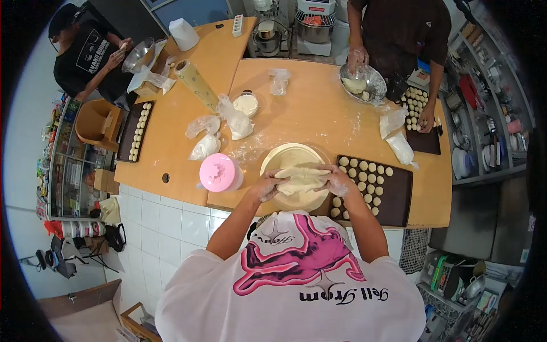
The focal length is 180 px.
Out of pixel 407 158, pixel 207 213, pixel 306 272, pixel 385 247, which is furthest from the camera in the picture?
pixel 207 213

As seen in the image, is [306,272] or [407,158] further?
[407,158]

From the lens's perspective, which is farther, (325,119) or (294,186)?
(325,119)

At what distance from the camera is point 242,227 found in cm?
45.3

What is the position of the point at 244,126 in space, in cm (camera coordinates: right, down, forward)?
(-10.8, -16.7, 61.6)

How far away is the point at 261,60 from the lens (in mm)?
731

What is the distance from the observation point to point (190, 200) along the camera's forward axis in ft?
2.206

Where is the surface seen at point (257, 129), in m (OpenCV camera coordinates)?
(-0.067, -0.169, 0.686)

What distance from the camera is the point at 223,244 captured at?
40.3 cm

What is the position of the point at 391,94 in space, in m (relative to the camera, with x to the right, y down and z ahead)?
(0.526, -0.348, 0.592)

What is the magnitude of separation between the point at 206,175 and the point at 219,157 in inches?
2.76

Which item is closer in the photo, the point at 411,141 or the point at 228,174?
the point at 228,174

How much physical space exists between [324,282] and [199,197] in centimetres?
59.1

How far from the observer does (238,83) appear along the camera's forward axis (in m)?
0.727

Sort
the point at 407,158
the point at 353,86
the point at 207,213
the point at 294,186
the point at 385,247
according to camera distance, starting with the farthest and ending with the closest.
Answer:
the point at 207,213 > the point at 353,86 > the point at 407,158 > the point at 294,186 > the point at 385,247

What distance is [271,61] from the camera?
28.49 inches

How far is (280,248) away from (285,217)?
0.115m

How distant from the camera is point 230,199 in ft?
2.070

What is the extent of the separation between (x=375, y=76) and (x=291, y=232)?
2.501 ft

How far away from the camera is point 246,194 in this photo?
488 millimetres

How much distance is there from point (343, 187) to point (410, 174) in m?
0.401

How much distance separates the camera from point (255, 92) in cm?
71.2

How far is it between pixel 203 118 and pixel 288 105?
369 millimetres
